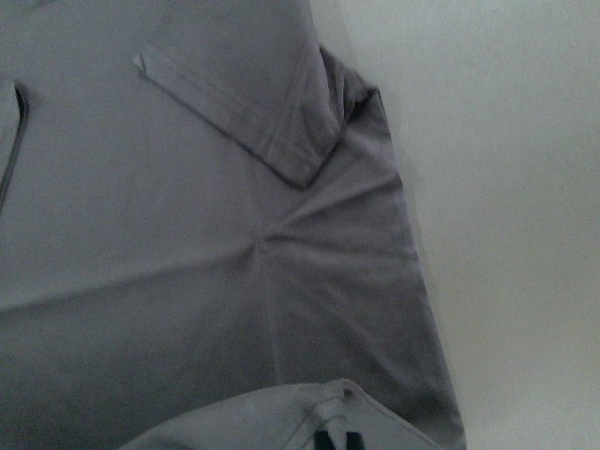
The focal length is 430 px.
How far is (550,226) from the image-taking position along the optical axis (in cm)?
25.9

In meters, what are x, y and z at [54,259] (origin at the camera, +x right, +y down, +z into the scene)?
(-0.206, 0.030, 0.362)

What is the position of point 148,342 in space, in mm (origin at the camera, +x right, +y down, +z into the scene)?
(-115, 90, 327)

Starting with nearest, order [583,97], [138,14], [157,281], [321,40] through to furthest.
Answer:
[583,97]
[321,40]
[157,281]
[138,14]

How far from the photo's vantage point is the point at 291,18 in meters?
0.314

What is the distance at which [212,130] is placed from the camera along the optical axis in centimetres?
33.1

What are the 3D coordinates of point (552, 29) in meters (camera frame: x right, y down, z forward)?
(0.154, -0.119, 0.265)

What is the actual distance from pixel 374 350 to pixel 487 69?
0.638 ft

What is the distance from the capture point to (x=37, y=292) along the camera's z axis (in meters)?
0.359

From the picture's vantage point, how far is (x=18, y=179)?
15.22 inches

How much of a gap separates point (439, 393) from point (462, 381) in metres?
0.017

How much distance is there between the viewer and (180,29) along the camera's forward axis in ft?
1.135

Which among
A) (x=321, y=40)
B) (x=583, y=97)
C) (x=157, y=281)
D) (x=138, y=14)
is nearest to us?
(x=583, y=97)

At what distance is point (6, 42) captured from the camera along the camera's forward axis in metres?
0.403

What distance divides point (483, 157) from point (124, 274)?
273mm

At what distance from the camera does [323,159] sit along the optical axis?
30.2cm

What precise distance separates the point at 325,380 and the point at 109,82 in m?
0.295

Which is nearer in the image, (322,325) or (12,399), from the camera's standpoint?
(322,325)

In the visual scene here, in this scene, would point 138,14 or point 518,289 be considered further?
point 138,14

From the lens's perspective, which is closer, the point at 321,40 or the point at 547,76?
the point at 547,76

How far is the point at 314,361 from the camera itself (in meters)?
0.296

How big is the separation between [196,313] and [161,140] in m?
0.139

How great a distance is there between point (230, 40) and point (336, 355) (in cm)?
24.4
